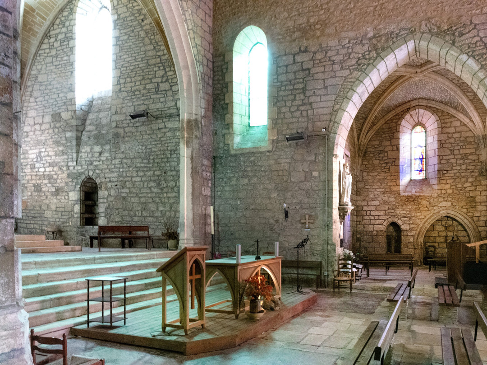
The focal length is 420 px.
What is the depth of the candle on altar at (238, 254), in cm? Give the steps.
Edges: (238, 244), (238, 263)
Actual size ≈ 24.9 cm
Apparent size = 263 - 244 = 19 px
Distance from the camera = focal length × actual size / apparent size = 420 × 24.9 / 19 = 550.4 cm
